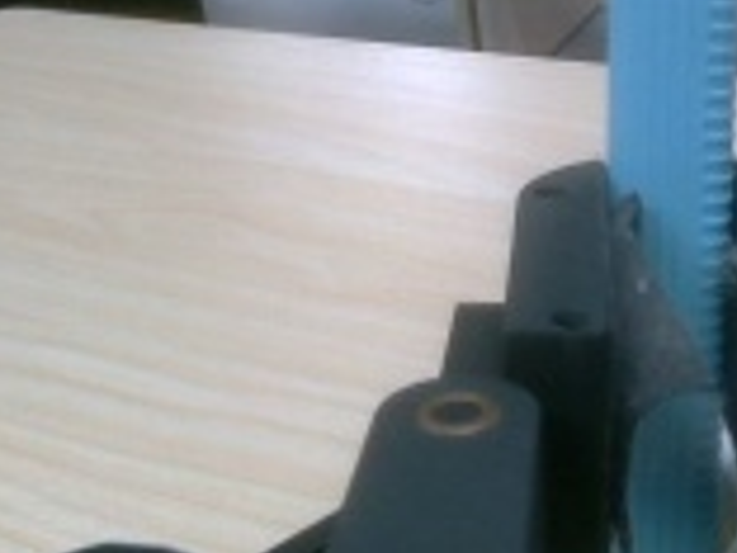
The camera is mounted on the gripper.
the spot at pixel (290, 508) distance to camera (inches): 9.9
range to the spot at pixel (536, 456) (inches): 2.6
the spot at pixel (25, 191) camera distance (inches): 16.1
